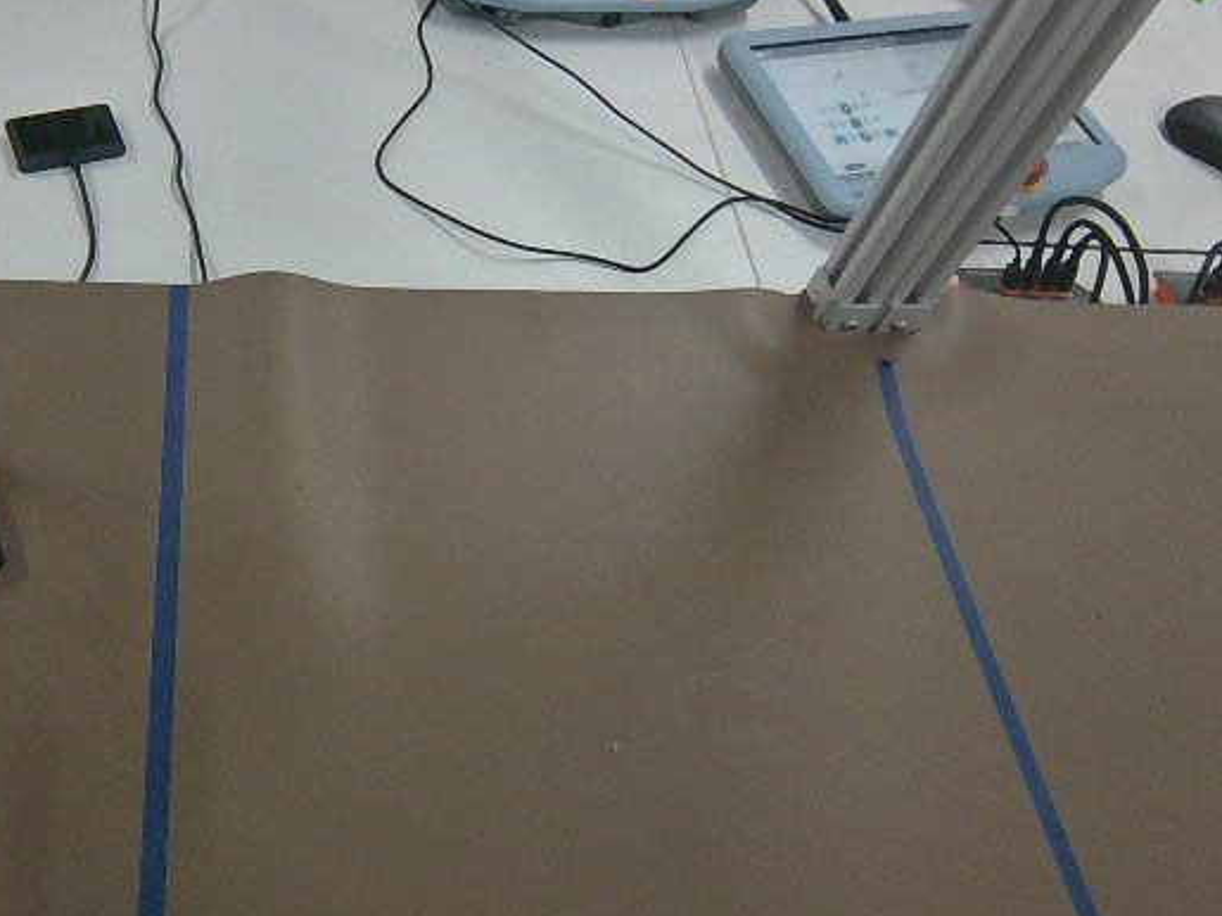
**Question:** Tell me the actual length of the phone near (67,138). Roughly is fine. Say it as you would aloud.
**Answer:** Seven centimetres.

